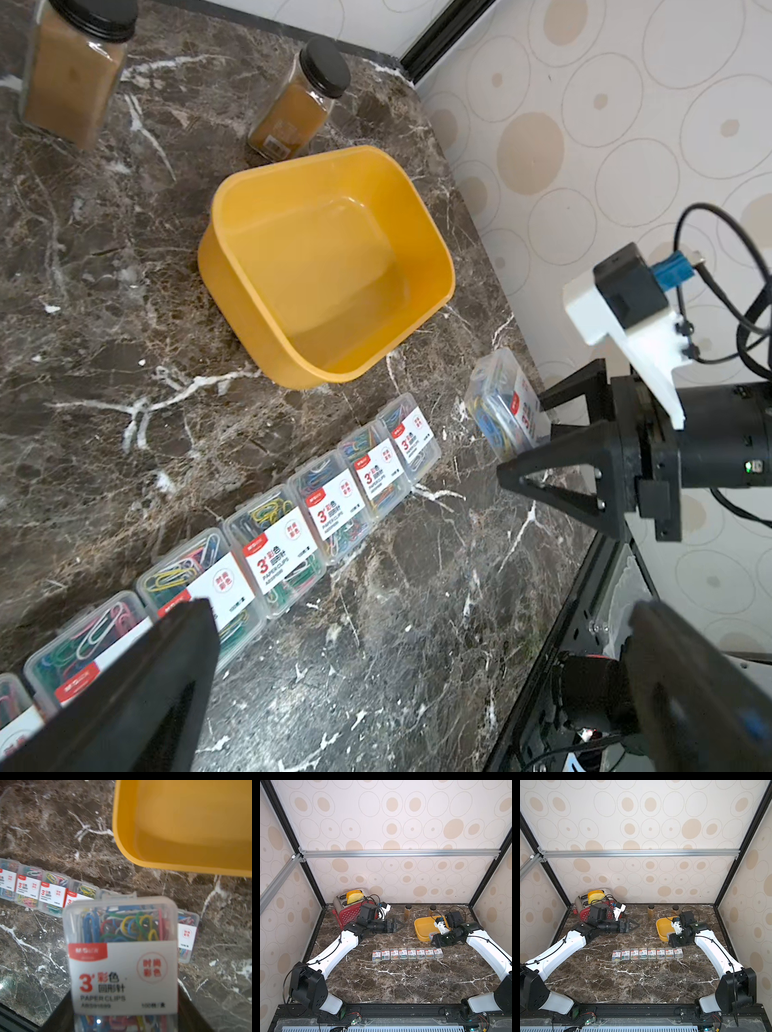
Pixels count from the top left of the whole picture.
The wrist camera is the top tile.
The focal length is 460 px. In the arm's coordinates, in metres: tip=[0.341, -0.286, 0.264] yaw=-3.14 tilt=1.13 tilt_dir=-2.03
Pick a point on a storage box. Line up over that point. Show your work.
Storage box: at (326, 169)
Spot straight below the gripper: (123, 619)
Gap right in the image ≈ 0.065 m
Gap up in the image ≈ 0.338 m
Image right, in the arm's axes = (cos(yaw), sin(yaw)) = (cos(-3.14), sin(-3.14)) = (-1.000, -0.002)
Image up, in the arm's axes = (-sin(yaw), cos(yaw)) = (0.002, -1.000)
Move = gap right * image right + gap up * image up = 0.065 * (-1.000, -0.002) + 0.338 * (0.002, -1.000) = (-0.064, -0.338) m
New position = tip + move = (0.341, -0.286) + (-0.064, -0.338) = (0.277, -0.624) m
Length of the move = sqrt((-0.064)^2 + (-0.338)^2) = 0.344 m
Lined up to begin with (within 0.02 m)? 0.344 >= 0.02, so no
